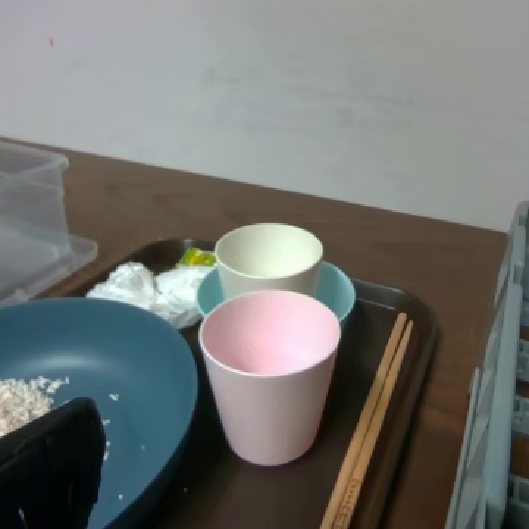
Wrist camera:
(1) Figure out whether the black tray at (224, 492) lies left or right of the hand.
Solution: left
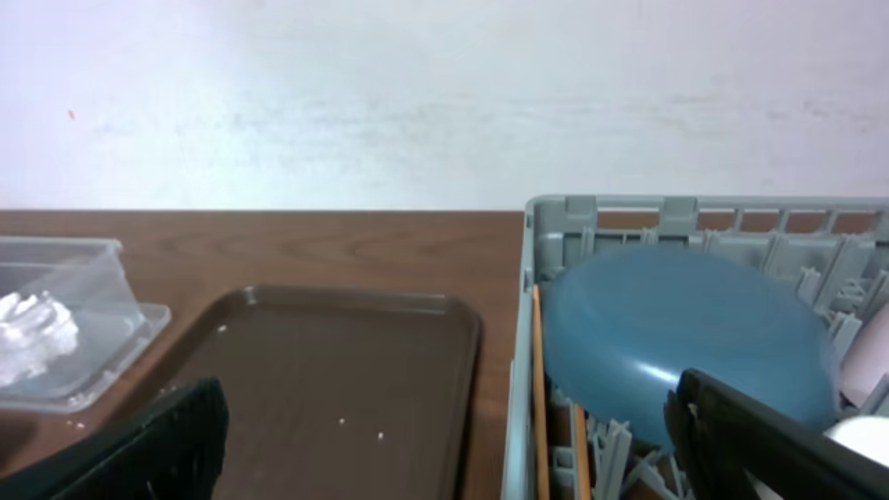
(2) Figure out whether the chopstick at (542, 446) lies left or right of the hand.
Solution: right
